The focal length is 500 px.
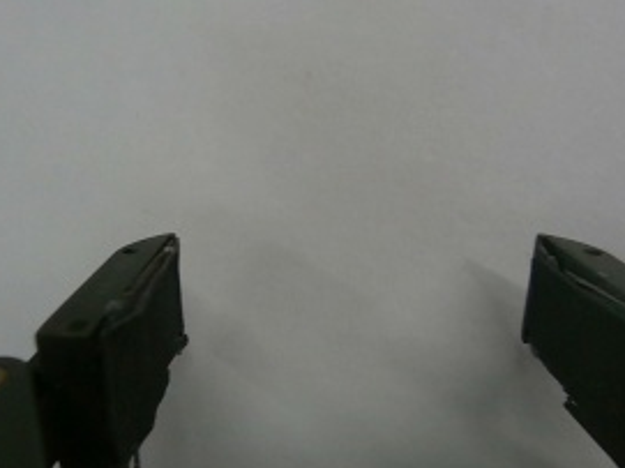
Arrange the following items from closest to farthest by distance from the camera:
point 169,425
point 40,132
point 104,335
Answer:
point 104,335
point 169,425
point 40,132

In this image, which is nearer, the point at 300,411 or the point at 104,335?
the point at 104,335

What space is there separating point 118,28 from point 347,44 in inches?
2.61

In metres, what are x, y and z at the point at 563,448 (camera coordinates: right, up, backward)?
(0.056, -0.048, -0.111)

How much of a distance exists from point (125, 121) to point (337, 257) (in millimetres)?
68

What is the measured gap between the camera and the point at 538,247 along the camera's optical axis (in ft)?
0.30

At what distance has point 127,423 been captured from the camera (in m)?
0.07

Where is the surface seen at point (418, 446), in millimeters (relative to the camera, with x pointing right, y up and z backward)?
(24, -47, -111)

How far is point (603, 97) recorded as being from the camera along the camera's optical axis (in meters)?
0.13

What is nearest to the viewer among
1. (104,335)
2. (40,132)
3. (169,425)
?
(104,335)

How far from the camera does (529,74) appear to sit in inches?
5.21

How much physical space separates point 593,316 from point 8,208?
0.439 feet

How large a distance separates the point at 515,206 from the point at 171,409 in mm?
95

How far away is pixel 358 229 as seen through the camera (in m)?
0.12

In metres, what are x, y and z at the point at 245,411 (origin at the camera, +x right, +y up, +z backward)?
(-0.015, -0.041, -0.114)

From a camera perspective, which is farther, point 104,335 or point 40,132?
point 40,132

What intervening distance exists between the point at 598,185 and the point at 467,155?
0.107ft

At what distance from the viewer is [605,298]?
2.88 inches

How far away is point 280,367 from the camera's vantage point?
0.382 feet

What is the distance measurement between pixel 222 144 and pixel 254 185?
1.5cm

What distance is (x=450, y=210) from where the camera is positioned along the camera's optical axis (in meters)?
0.12

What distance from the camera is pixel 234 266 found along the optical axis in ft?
0.40

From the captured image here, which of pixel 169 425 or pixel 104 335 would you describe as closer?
pixel 104 335
